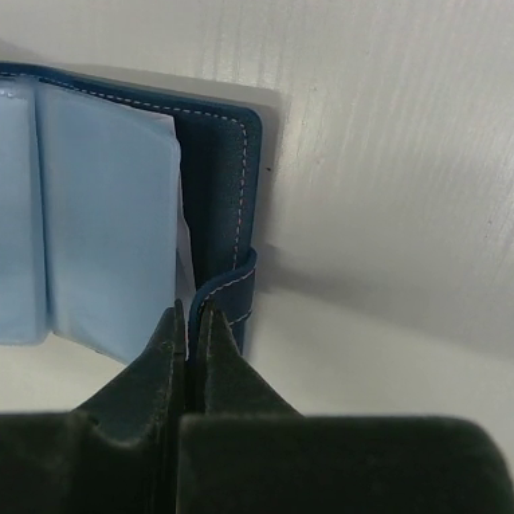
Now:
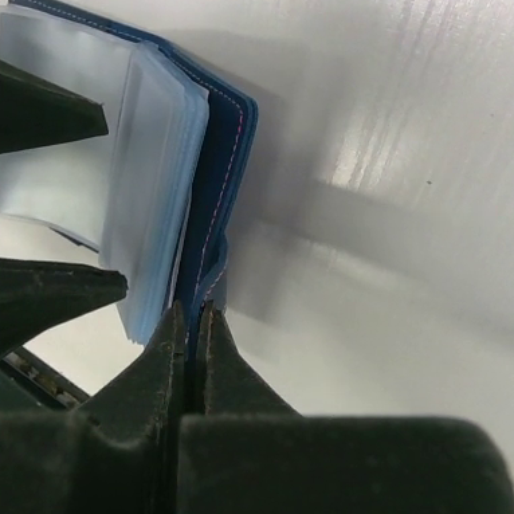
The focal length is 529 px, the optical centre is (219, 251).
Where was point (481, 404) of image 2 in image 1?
[368, 382]
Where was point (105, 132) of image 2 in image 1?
moved
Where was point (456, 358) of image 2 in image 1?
[336, 342]
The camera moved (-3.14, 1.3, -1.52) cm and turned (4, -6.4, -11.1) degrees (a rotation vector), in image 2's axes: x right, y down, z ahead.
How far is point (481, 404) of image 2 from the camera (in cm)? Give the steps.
In image 1: (368, 382)
Lens distortion: small
Corrected for the turn = (368, 382) rotated by (-4, 6.4, 11.1) degrees = (404, 461)
Shift in x = 404 - 481 = -77 px
Pixels from centre = 404 - 219 = 185 px
Depth = (focal length * move right - pixels from centre * move ahead) / shift = (529 * (-3.14) - 185 * (-1.52)) / (-77) = (-1661.06 - (-281.2)) / (-77) = -1379.86 / (-77) = 17.9 cm
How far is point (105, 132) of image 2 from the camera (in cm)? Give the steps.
In image 1: it moved, so can't triangulate
Estimated depth ~ 20.1 cm
